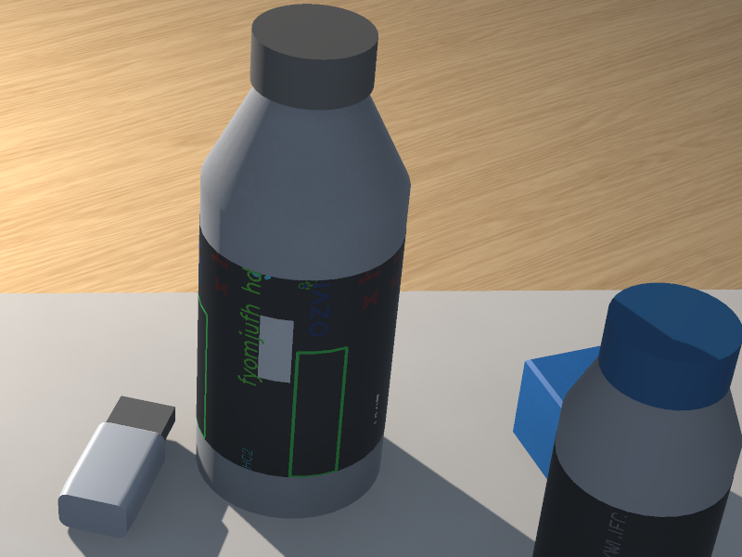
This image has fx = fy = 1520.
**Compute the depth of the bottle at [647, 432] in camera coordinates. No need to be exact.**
About 33 centimeters

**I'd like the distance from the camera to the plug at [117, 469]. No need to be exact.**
About 40 centimeters

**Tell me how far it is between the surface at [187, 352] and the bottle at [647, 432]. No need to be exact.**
About 18 centimeters

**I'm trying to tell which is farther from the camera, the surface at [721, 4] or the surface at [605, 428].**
The surface at [721, 4]

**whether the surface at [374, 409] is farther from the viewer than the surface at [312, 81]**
Yes

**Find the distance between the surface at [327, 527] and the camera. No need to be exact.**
About 41 centimeters

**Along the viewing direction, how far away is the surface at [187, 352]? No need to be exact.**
About 47 centimeters

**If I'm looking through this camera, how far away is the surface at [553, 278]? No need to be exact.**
About 109 centimeters

